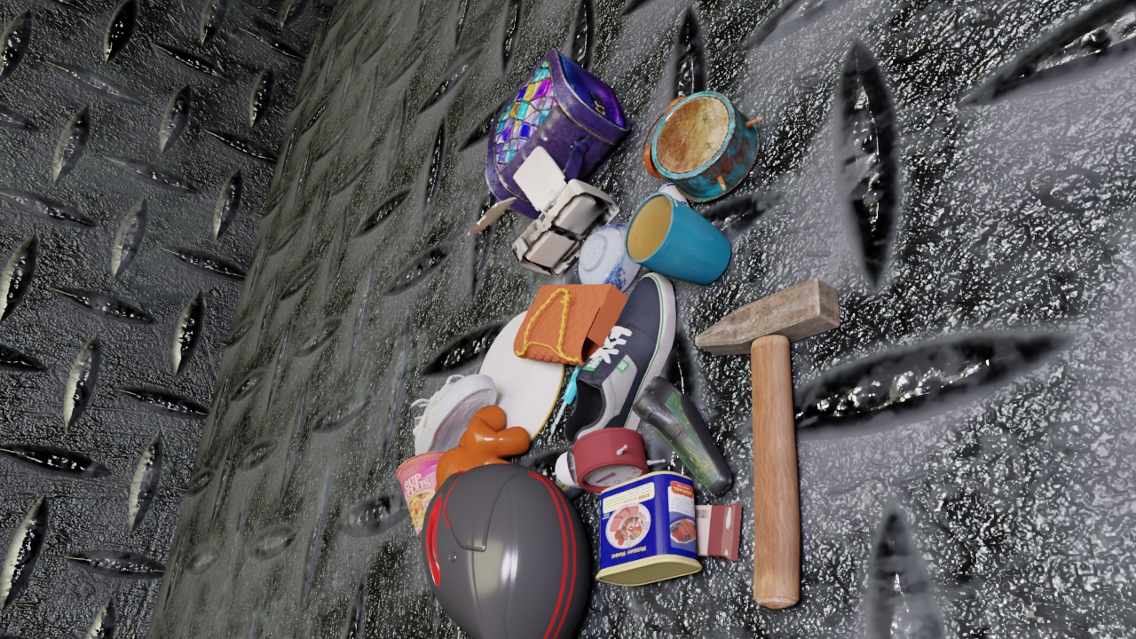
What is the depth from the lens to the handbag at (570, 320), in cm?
108.4
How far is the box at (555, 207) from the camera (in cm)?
112.8
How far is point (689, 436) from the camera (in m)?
0.835
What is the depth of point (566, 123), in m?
1.171
